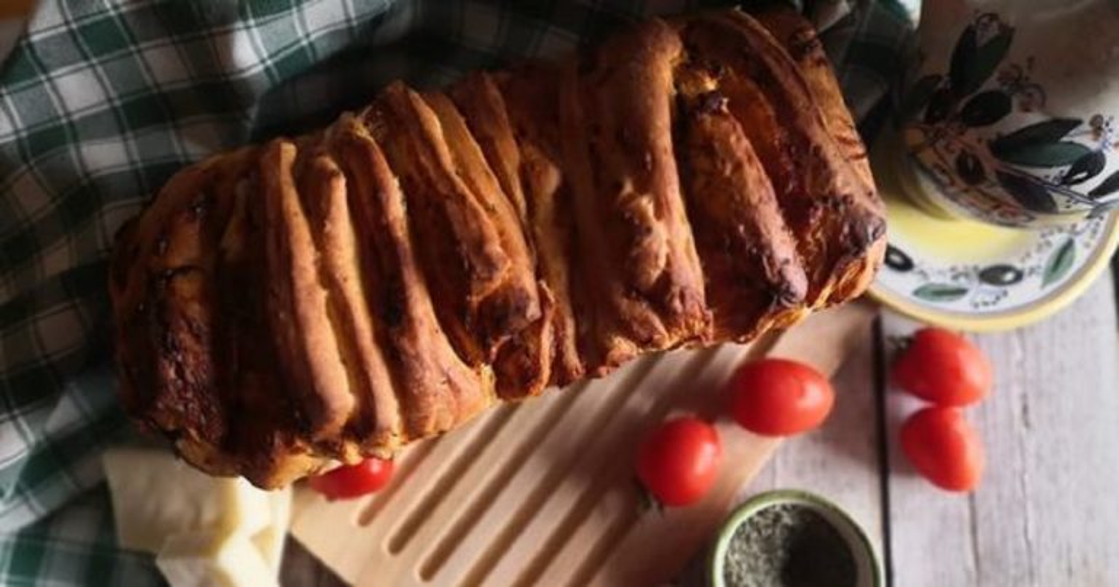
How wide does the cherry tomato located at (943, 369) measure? roughly 1.1 inches
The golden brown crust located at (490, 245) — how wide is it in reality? roughly 4.0 inches
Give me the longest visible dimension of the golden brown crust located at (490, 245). roughly 9.8 inches
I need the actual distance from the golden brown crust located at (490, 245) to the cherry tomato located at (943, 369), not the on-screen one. roughly 9.7 inches
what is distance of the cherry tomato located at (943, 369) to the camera roughly 34.7 inches
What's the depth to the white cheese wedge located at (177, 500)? roughly 32.6 inches
